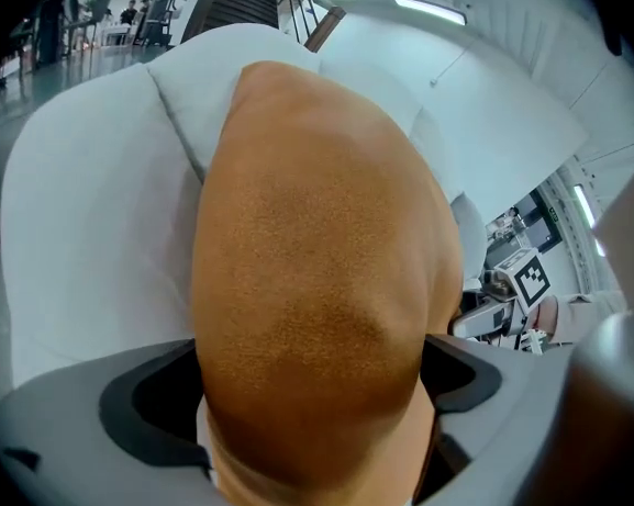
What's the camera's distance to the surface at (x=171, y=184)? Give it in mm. 108mm.
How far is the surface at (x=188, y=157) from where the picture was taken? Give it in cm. 12.3cm.
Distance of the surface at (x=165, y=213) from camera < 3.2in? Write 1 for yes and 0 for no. 0
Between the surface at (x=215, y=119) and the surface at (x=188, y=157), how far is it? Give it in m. 0.044m.
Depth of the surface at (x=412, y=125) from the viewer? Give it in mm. 273mm.
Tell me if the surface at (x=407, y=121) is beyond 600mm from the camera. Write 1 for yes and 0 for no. 0
